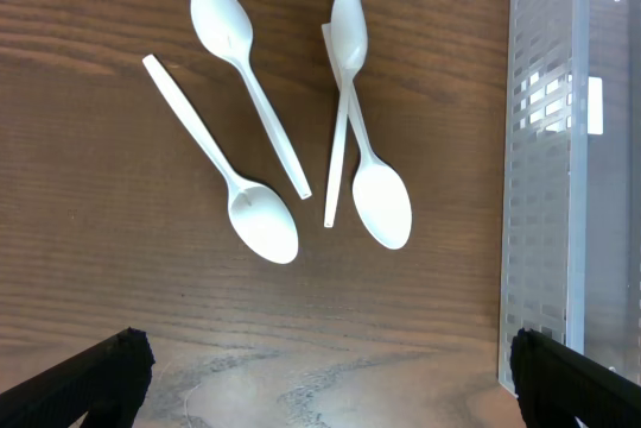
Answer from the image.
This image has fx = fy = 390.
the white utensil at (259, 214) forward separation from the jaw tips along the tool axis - 6.3 in
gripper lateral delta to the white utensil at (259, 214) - 1.7 in left
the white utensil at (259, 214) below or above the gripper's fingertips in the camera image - above
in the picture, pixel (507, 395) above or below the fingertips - below
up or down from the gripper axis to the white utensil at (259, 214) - down
